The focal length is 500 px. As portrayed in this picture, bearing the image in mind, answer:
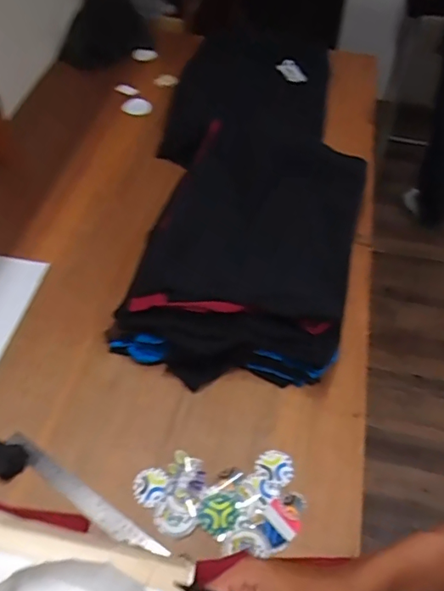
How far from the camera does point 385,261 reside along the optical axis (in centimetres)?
196.2

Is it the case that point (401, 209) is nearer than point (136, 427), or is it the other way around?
point (136, 427)

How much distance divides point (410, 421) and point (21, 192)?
52.07 inches

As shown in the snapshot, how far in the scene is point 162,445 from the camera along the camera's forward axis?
2.477 ft

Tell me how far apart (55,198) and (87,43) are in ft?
2.322

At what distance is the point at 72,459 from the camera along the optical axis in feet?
2.521

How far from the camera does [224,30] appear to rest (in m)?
1.406

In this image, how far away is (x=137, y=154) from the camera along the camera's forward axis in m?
1.175

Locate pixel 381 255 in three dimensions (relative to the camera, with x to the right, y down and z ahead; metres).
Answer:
(0.642, -0.160, 1.999)

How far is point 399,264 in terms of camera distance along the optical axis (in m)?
1.961

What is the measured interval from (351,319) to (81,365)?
477 millimetres

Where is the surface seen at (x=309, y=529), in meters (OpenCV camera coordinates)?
(0.122, 0.328, 0.684)

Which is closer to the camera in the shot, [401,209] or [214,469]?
[214,469]

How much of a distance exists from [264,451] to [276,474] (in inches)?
1.51

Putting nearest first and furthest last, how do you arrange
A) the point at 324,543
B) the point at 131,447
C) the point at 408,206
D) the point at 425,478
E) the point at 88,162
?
the point at 324,543 < the point at 131,447 < the point at 88,162 < the point at 425,478 < the point at 408,206

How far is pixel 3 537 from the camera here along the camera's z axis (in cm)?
52.7

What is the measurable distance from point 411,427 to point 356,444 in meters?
0.935

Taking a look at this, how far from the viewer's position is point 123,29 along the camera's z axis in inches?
58.00

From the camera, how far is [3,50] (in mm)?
1440

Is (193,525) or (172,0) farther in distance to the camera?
(172,0)

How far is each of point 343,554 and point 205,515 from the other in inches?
7.71

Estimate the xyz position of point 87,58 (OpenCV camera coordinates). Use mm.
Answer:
(-418, -736, 1598)

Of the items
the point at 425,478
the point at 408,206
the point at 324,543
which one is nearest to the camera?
the point at 324,543
